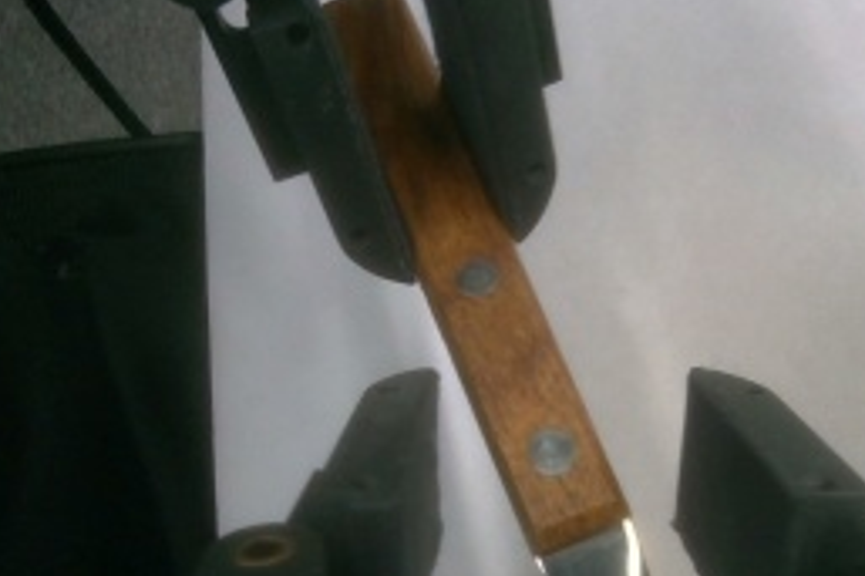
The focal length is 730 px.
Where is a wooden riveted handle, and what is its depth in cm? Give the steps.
Location: (536, 422)
Edge pixels: (423, 285), (512, 247)
Apparent size = sqrt((512 - 423)**2 + (285 - 247)**2) = 97 px
Actual size ~ 1.3 cm
Distance = focal length * actual size / apparent size = 730 * 1.3 / 97 = 9.8 cm
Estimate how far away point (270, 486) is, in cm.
14.1
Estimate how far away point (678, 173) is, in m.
0.171
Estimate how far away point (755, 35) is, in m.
0.187
